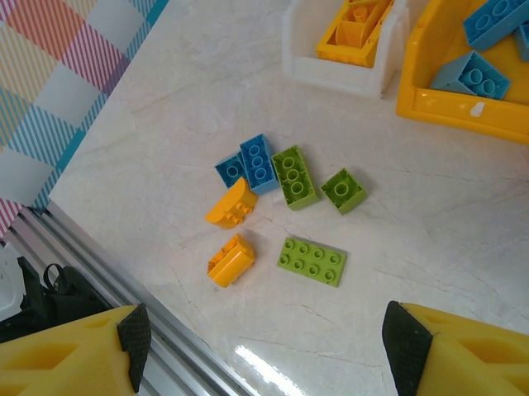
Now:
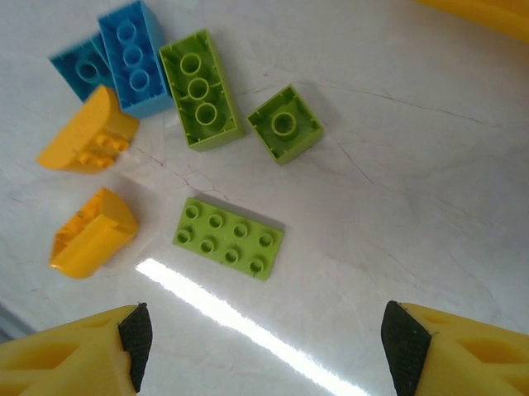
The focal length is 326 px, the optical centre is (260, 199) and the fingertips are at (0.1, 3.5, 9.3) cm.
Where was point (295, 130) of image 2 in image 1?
[348, 192]
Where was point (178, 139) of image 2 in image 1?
[281, 205]
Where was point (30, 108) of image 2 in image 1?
[196, 195]
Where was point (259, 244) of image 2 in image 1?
[330, 261]
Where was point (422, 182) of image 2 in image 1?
[435, 219]
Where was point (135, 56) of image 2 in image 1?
[258, 161]
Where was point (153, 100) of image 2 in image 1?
[267, 183]
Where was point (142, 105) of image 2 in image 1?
[261, 186]
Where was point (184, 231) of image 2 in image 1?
[284, 256]
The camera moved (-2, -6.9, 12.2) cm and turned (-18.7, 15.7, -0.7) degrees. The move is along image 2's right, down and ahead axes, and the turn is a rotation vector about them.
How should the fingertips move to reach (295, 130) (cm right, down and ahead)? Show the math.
Same point in image 1: (348, 192)
Lens distortion: small
Corrected for the turn = (348, 192) rotated by (18.7, -15.7, 0.7) degrees = (259, 83)
Shift in y = 83 - 130 = -47 px
Pixels from centre = 83 - 199 = -116 px
Depth = (focal length * move down - pixels from centre * move ahead) / shift = (326 * (-6.9) - (-116) * 12.2) / (-47) = (-2249.4 - (-1415.2)) / (-47) = -834.2 / (-47) = 17.7 cm
Right of the camera = (x - centre x) * depth / focal length = (295 - 260) * 17.7 / 326 = 1.9 cm
Down from the camera = (y - centre y) * depth / focal length = (130 - 199) * 17.7 / 326 = -3.7 cm
From the fingertips = (right, down, depth) - fingertips = (1.9, -3.7, 17.7) - (0.1, 3.5, 9.3) = (1.8, -7.2, 8.4) cm
Is that point where the fingertips would close? no
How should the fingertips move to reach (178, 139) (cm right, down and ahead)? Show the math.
Same point in image 1: (281, 205)
Lens distortion: small
Corrected for the turn = (281, 205) rotated by (18.7, -15.7, 0.7) degrees = (189, 93)
Shift in y = 93 - 139 = -46 px
Pixels from centre = 93 - 199 = -106 px
Depth = (focal length * move down - pixels from centre * move ahead) / shift = (326 * (-6.9) - (-106) * 12.2) / (-46) = (-2249.4 - (-1293.2)) / (-46) = -956.2 / (-46) = 20.8 cm
Right of the camera = (x - centre x) * depth / focal length = (178 - 260) * 20.8 / 326 = -5.2 cm
Down from the camera = (y - centre y) * depth / focal length = (139 - 199) * 20.8 / 326 = -3.8 cm
From the fingertips = (right, down, depth) - fingertips = (-5.2, -3.8, 20.8) - (0.1, 3.5, 9.3) = (-5.3, -7.3, 11.5) cm
Is that point where the fingertips would close? no
